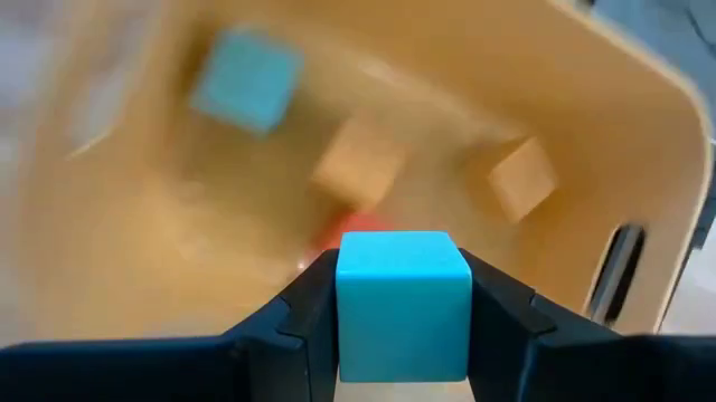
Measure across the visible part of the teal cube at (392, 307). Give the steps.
True size ≈ 3.0 cm
Edges: (337, 307), (471, 307)
Size in the image = 471 − 337 = 134 px
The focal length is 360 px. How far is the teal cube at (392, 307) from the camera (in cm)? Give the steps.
Depth = focal length × true size ÷ size in the image = 360 × 3.0 ÷ 134 = 8.1 cm
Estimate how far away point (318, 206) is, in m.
0.176
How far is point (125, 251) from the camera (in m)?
0.158
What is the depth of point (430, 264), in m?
0.083
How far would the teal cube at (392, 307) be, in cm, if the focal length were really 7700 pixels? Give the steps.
Depth = focal length × true size ÷ size in the image = 7700 × 3.0 ÷ 134 = 172.4 cm
